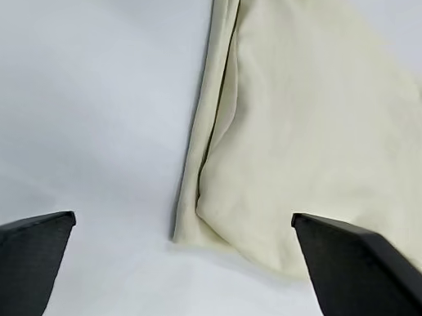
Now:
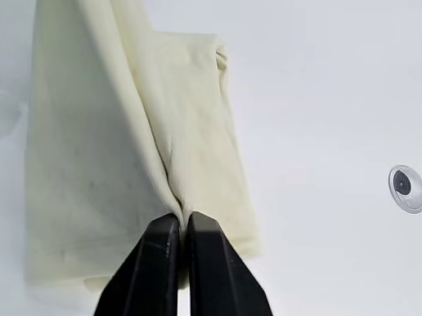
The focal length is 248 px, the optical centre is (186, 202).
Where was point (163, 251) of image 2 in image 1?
on the gripper
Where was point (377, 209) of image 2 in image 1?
out of view
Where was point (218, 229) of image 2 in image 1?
on the gripper
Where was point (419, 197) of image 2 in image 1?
out of view
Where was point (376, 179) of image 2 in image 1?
out of view
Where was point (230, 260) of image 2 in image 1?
on the gripper
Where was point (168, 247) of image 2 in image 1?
on the gripper
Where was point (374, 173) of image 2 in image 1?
out of view
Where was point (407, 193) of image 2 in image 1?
out of view
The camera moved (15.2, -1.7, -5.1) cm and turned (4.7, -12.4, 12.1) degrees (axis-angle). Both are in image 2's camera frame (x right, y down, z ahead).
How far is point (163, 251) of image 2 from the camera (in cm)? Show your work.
Same point in image 1: it moves with the camera, so can't triangulate
Depth: about 6.8 cm
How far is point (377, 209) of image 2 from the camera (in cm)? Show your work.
Same point in image 1: out of view, so can't triangulate
Depth: about 27.0 cm
